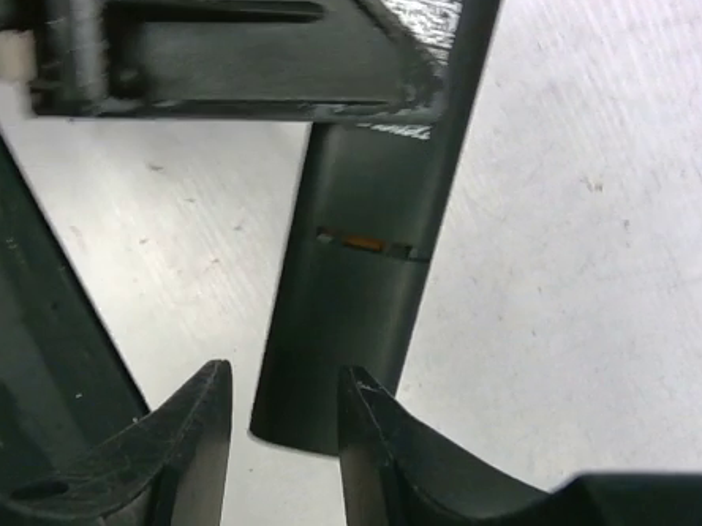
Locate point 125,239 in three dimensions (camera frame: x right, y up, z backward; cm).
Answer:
(-12.1, 1.3, -32.7)

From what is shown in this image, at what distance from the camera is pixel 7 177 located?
32.1cm

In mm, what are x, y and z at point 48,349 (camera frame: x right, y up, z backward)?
(-168, -48, -330)

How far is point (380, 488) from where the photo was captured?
86mm

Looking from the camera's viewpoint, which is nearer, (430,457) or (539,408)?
(430,457)

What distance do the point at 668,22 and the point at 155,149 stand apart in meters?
0.26

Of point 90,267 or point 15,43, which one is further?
point 90,267

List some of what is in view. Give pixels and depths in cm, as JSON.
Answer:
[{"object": "remote control", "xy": [369, 286], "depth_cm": 16.4}]

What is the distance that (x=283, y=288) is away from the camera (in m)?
0.17

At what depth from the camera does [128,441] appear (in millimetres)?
91

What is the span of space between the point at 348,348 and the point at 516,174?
0.20m

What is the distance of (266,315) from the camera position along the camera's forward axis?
0.33m

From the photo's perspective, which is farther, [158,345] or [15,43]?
[158,345]

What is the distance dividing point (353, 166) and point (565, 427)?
0.25m

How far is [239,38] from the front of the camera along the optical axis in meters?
0.14

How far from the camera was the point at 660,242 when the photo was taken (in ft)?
1.10

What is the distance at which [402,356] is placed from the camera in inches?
6.79

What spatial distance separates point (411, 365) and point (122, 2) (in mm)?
249
